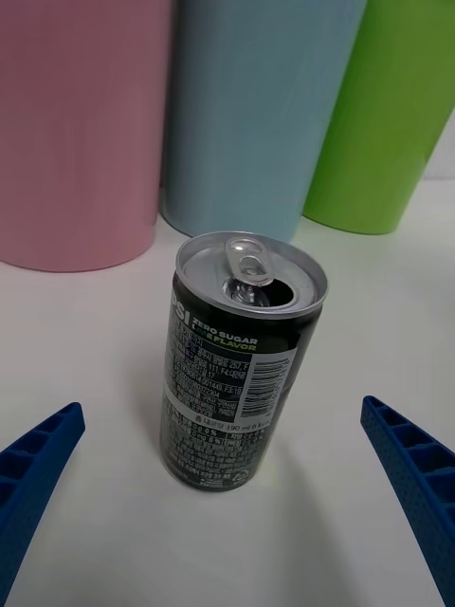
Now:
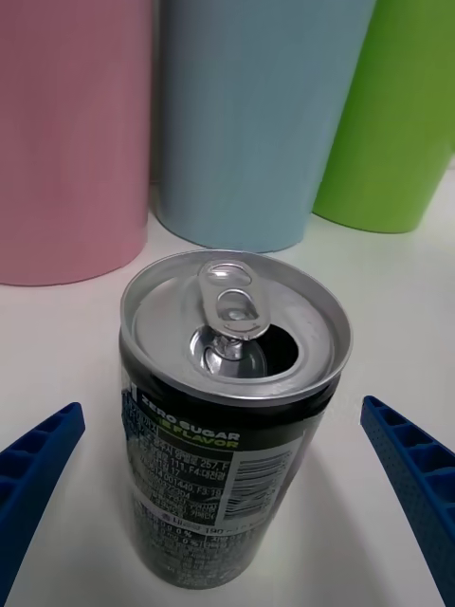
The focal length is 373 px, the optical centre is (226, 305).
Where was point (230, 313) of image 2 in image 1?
[248, 270]
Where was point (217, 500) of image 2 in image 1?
[238, 398]
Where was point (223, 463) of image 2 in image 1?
[244, 363]
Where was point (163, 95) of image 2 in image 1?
[174, 110]
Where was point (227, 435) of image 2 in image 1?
[249, 340]
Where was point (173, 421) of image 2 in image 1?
[215, 332]
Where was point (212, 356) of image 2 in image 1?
[236, 297]
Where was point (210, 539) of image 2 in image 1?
[230, 436]
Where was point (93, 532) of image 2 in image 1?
[131, 454]
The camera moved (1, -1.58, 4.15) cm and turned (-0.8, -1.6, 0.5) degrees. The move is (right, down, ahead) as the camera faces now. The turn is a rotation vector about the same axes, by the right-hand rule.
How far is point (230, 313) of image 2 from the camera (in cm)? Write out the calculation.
Match in image 1: (248, 270)
Lens distortion: small
With the camera's turn undone = (248, 270) rotated by (0.8, 1.6, -0.5) degrees = (258, 264)
Parallax in y = 264 − 313 = -49 px
Pixels from centre = 264 − 305 = -41 px
Depth = (focal length × move down − pixels from centre × move ahead) / parallax = (373 × (-1.58) − (-41) × 4.15) / (-49) = (-589.34 − (-170.15)) / (-49) = -419.19 / (-49) = 8.6 cm
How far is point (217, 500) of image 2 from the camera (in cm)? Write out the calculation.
Match in image 1: (238, 398)
Lens distortion: small
With the camera's turn undone = (238, 398) rotated by (0.8, 1.6, -0.5) degrees = (249, 392)
Parallax in y = 392 − 500 = -108 px
Pixels from centre = 392 − 305 = 87 px
Depth = (focal length × move down − pixels from centre × move ahead) / parallax = (373 × (-1.58) − 87 × 4.15) / (-108) = (-589.34 − 361.05) / (-108) = -950.39 / (-108) = 8.8 cm
